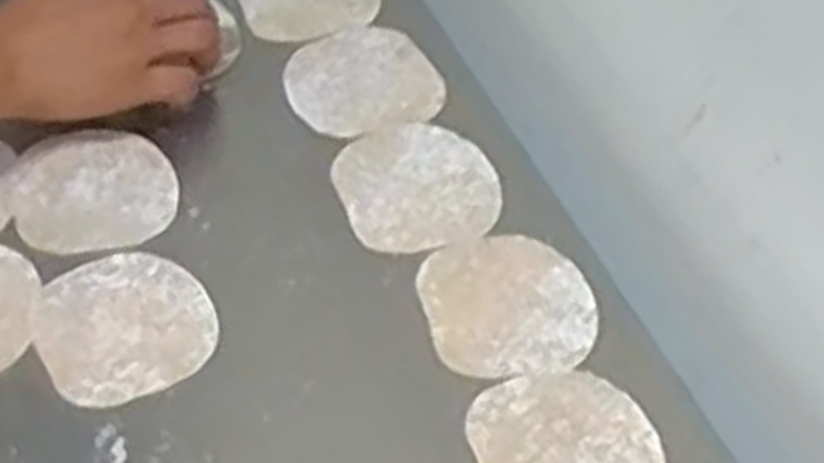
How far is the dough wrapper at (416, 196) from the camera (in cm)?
67.2
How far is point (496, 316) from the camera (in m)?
0.63
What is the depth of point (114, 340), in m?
0.61
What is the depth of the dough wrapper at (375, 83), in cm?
71.8
